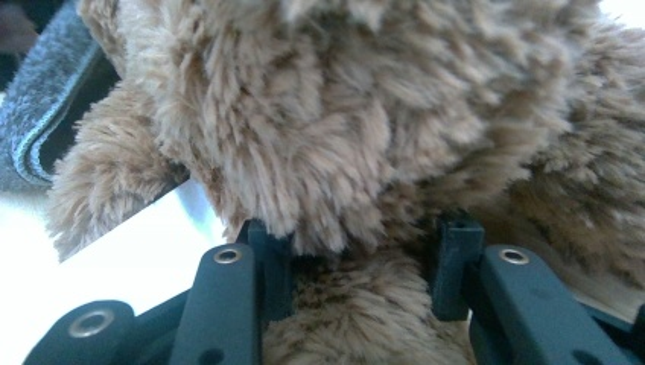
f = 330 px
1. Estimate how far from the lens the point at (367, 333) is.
8.9 cm
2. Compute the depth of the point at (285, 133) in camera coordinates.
8.3 cm
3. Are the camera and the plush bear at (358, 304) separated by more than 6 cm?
Yes
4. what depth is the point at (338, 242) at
8.9 cm
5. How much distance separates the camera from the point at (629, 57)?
8.6 cm
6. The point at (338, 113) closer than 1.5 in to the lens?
No
